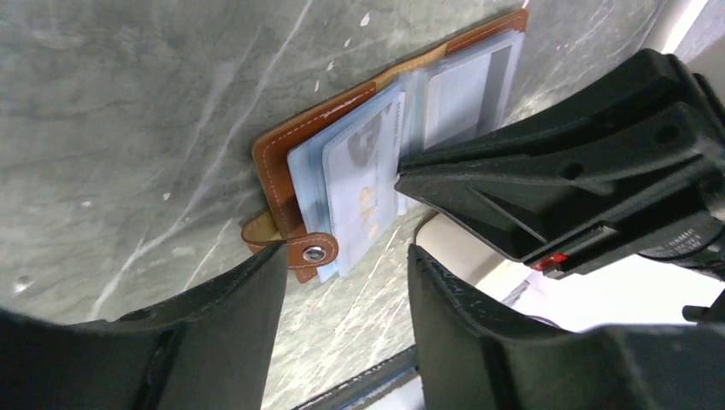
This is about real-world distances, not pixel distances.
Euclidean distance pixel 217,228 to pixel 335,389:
12.1 inches
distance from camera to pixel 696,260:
7.0 inches
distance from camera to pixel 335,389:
15.5 inches
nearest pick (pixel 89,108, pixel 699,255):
pixel 89,108
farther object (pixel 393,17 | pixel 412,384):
pixel 412,384
